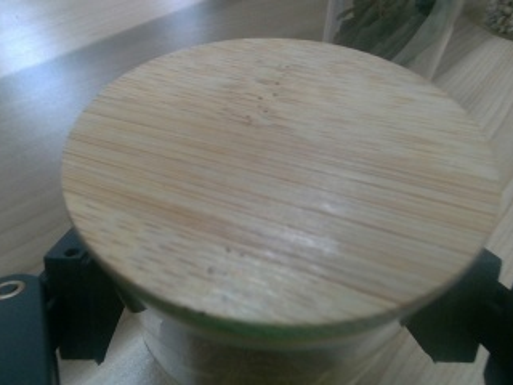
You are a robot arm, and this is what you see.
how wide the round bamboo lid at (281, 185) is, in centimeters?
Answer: around 5.6 centimeters
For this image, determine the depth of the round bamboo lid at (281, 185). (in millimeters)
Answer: around 46 millimeters
